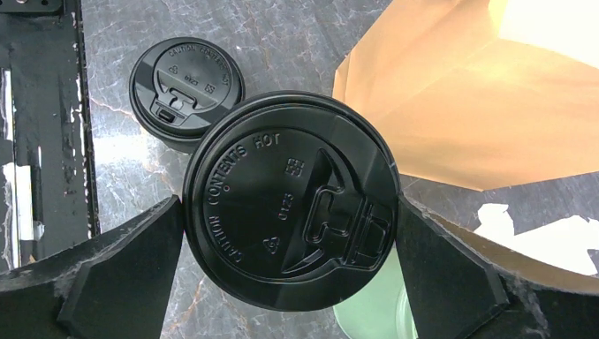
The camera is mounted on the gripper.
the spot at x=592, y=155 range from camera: 12.1 in
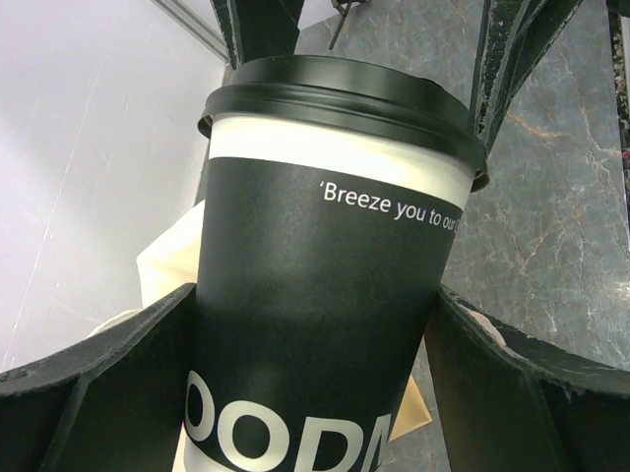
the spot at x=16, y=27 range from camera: 25.7 in
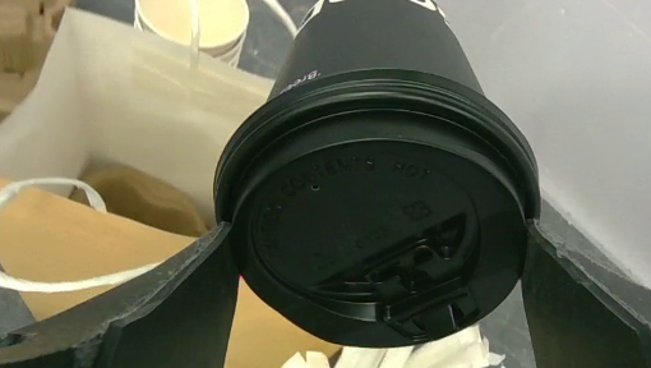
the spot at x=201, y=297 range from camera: 4.6 in
